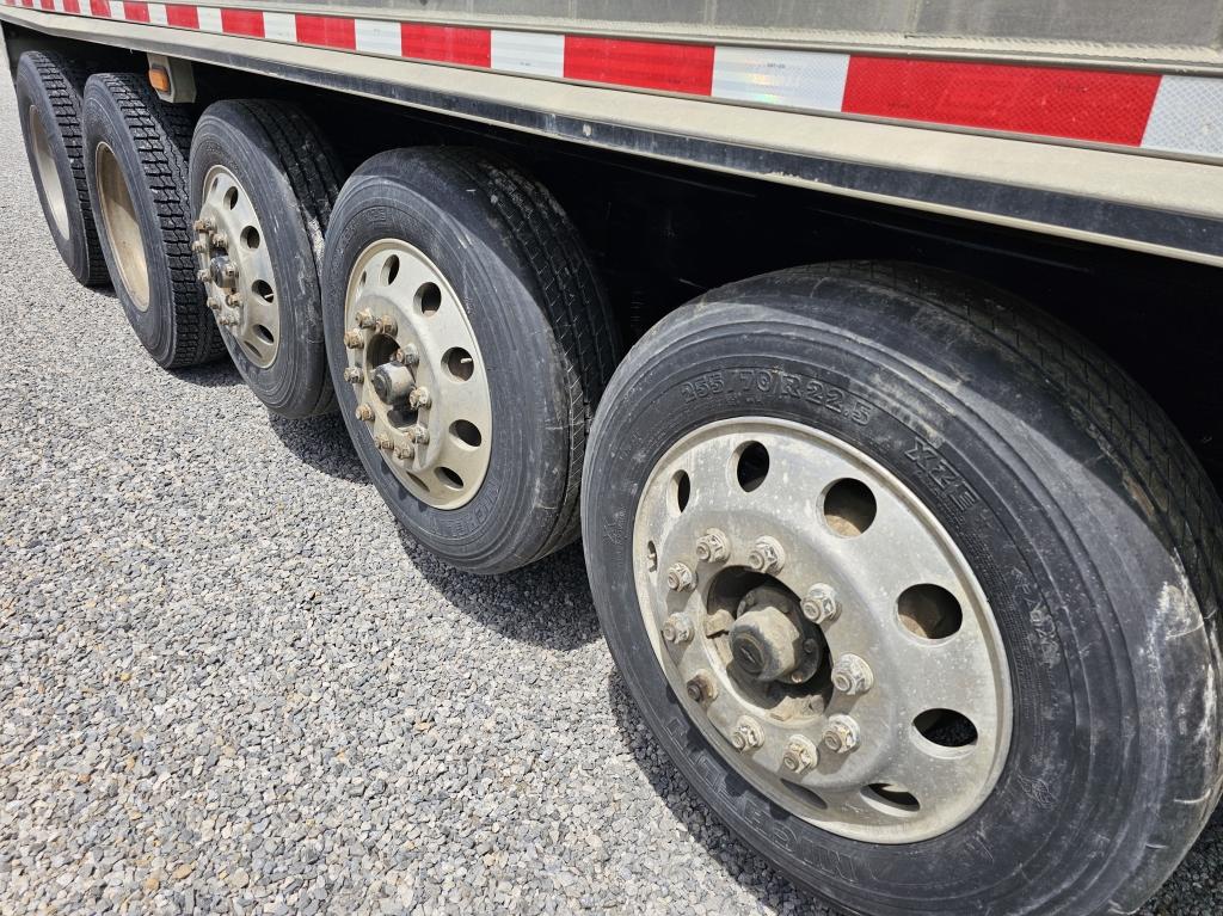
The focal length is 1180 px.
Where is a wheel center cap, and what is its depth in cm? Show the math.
Location: (766, 644)
Opposite edges: (743, 615), (788, 671)
Apparent span = √((788 - 743)² + (671 - 615)²) = 72 px
Actual span ≈ 9.5 cm
Depth = focal length · actual span / apparent span = 1180 · 9.5 / 72 = 155.7 cm
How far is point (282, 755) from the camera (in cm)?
197.0
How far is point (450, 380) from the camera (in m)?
2.08
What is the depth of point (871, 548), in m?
1.42
